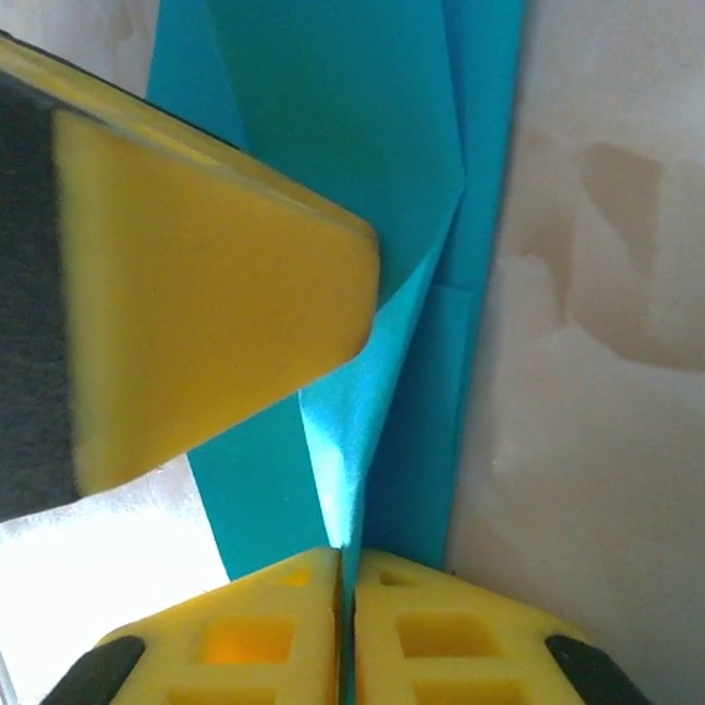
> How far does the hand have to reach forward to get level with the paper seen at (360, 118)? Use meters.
0.022 meters.
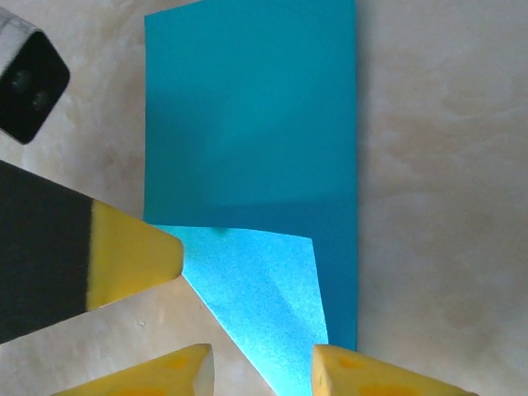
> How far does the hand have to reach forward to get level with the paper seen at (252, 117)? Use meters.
0.112 meters.
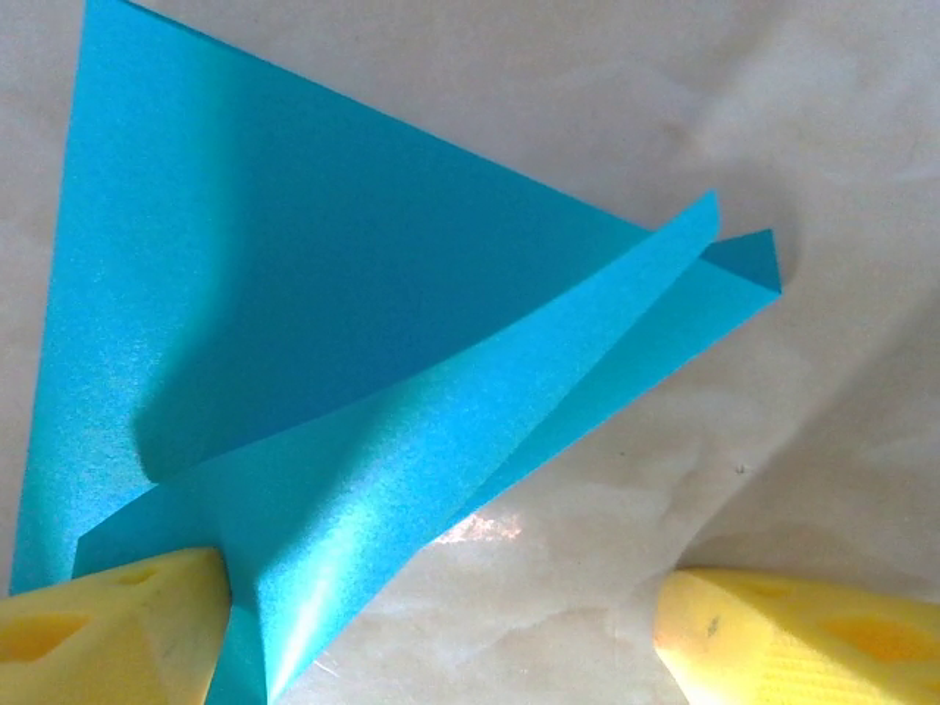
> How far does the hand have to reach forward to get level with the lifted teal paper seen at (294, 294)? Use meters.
0.005 meters.
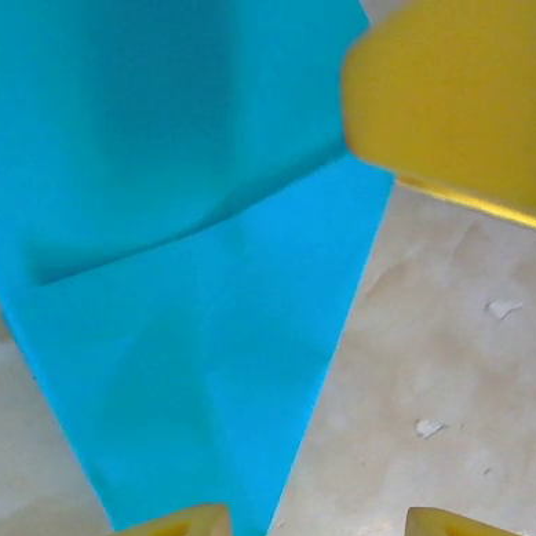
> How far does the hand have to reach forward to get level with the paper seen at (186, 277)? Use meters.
0.059 meters.
